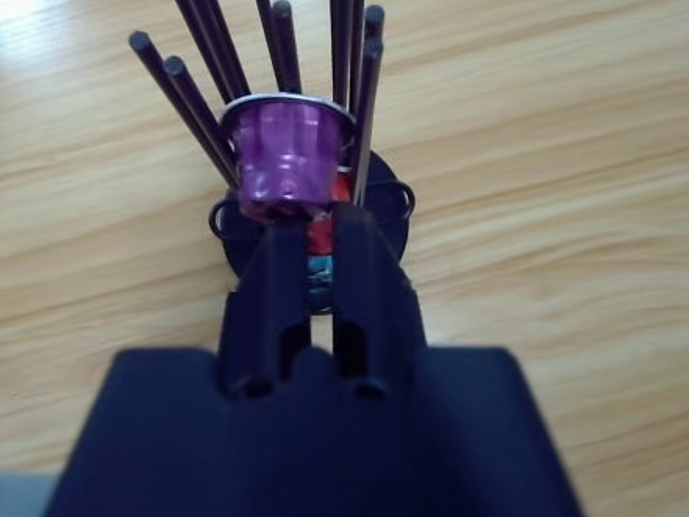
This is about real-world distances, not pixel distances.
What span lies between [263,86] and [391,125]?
8.6cm

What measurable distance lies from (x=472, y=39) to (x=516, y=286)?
0.532ft

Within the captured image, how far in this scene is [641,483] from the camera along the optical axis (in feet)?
0.840

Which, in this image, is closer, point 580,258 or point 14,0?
point 580,258

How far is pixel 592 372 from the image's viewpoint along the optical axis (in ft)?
0.873

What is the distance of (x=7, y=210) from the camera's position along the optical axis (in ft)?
0.900

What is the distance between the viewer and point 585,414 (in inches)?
10.31

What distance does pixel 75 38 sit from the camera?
29.7cm

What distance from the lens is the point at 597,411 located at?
10.34 inches

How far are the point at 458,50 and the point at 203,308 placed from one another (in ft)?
0.752

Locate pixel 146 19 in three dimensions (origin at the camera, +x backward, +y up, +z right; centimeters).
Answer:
(-30.0, 16.3, -13.5)

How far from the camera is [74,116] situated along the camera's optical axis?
28.7 cm

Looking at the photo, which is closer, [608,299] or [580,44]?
[608,299]

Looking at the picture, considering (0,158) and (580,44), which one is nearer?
(0,158)

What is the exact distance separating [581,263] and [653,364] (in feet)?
0.214

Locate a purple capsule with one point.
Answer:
[292,155]

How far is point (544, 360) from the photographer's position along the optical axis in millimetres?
267

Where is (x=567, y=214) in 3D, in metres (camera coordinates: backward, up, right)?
(-0.283, 0.026, 0.132)
